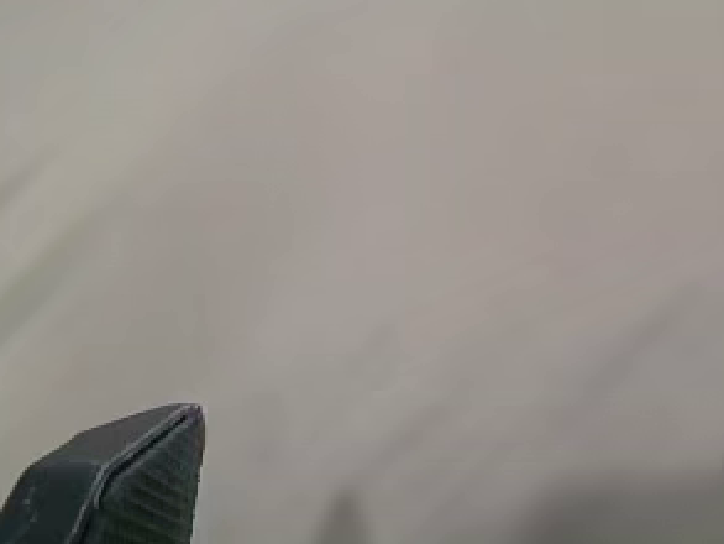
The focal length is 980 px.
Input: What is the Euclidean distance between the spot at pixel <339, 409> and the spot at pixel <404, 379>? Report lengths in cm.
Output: around 1.3 centimetres
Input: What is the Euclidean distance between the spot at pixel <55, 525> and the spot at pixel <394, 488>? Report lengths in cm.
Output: around 9.4 centimetres
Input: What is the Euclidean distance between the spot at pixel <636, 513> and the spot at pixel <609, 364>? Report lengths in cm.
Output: around 2.9 centimetres
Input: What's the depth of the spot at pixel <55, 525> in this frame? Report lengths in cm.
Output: around 7.1 centimetres
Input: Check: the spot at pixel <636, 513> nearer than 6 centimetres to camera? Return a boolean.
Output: false
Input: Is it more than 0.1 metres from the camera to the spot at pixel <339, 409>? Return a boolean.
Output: true
